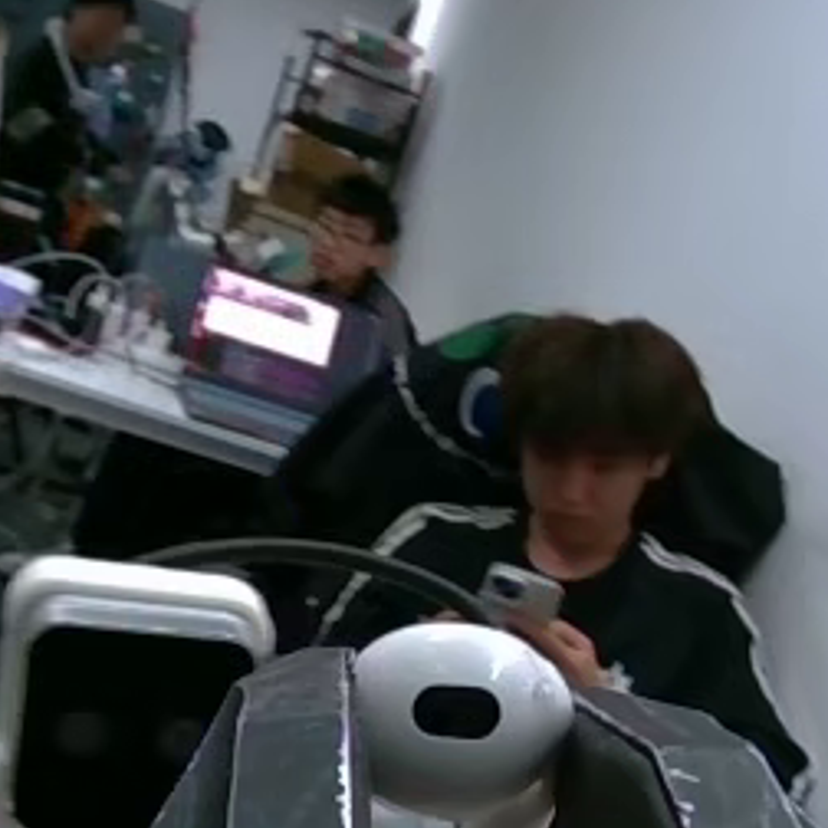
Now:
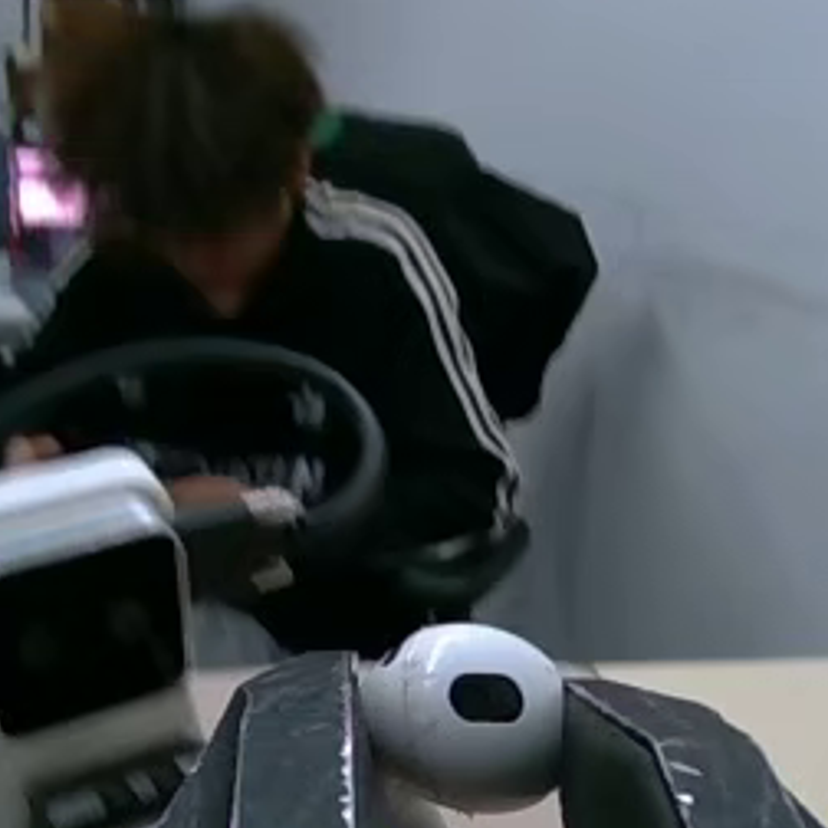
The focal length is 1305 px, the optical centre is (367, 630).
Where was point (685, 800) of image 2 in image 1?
on the gripper
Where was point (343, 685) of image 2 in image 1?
on the gripper
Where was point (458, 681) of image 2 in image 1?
moved
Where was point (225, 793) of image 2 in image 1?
on the gripper
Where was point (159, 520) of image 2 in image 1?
moved
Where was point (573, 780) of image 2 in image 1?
on the gripper
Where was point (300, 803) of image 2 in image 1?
on the gripper
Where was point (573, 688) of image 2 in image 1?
on the gripper
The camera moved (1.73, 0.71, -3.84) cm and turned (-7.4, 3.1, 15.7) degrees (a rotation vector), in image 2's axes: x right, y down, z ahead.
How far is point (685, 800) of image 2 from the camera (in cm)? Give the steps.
In image 1: it moves with the camera, so can't triangulate
Depth ≈ 7.5 cm
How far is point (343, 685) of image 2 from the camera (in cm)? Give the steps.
In image 1: it moves with the camera, so can't triangulate
Depth ≈ 8.9 cm
